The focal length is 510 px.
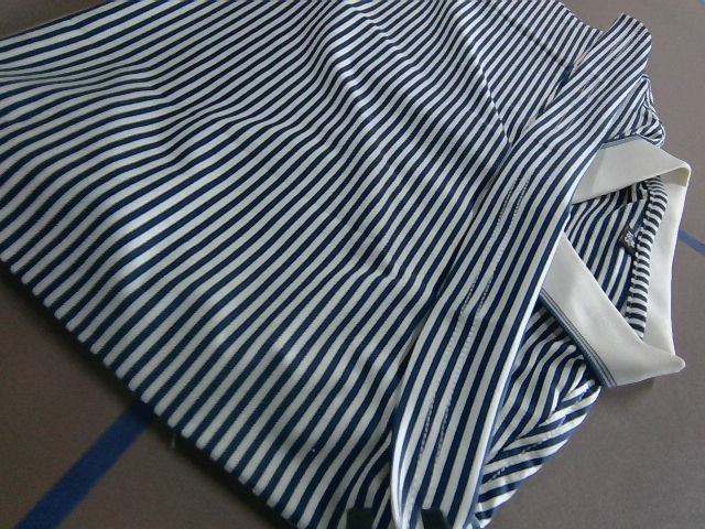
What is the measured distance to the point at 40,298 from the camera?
188 mm

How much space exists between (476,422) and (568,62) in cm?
31.0

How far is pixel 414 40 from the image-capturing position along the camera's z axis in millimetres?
344

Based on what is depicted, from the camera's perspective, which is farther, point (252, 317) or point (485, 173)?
point (485, 173)

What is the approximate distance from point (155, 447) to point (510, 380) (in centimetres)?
15.0

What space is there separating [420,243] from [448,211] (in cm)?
3.0

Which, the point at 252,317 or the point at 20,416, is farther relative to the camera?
the point at 252,317

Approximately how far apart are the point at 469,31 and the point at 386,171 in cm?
16.1

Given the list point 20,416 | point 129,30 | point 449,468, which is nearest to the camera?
point 20,416

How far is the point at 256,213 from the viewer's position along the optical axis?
9.18 inches

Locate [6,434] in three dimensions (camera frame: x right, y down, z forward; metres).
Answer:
(-0.112, 0.055, 0.163)

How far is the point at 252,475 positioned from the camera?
0.179 meters

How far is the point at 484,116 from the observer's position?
31.4cm

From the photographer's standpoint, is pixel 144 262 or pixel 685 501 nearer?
pixel 144 262

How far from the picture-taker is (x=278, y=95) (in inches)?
10.94

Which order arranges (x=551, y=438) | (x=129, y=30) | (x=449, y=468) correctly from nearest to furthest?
(x=449, y=468) → (x=551, y=438) → (x=129, y=30)

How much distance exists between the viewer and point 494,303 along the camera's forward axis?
0.773 feet

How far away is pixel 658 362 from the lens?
24.9 cm

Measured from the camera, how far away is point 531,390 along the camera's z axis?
0.231 meters

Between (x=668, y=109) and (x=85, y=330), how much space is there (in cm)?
45.7

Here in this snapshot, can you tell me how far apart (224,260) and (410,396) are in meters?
0.095

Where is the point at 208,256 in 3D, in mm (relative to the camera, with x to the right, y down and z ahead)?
(-61, -3, 215)

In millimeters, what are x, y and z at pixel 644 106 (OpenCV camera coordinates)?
(226, -121, 394)
